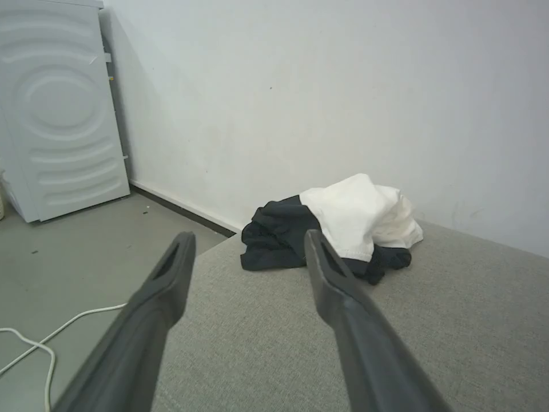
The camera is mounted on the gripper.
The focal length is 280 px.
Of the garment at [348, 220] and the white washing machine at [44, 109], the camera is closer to the garment.
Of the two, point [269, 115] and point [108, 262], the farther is point [108, 262].
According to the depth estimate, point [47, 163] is 1.116 m from the camera.
